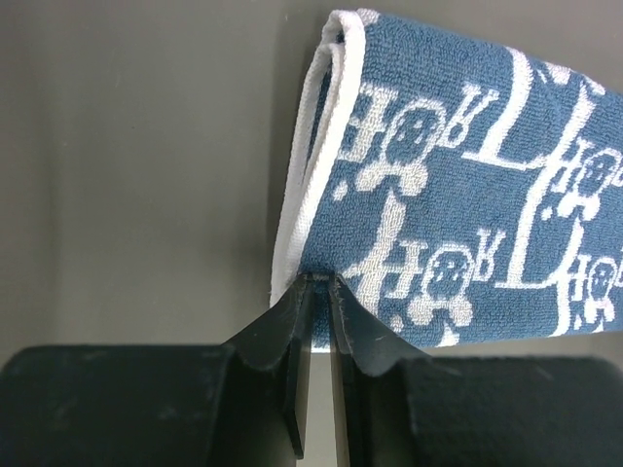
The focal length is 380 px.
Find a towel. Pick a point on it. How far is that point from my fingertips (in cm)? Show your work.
Where the fingertips would meet: pixel (318, 283), depth ~ 14.9 cm
Towel: pixel (455, 184), depth ~ 15.3 cm
Ahead = object depth - fingertip depth = 15.3 - 14.9 = 0.4 cm
Right of the fingertips ~ 5.5 cm
Down from the fingertips ~ -3.9 cm
Total distance = sqrt(ahead**2 + right**2 + down**2) = sqrt(0.4**2 + 5.5**2 + (-3.9)**2) = 6.8 cm
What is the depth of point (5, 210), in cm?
11.3
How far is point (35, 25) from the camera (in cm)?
10.4
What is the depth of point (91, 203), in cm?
12.1
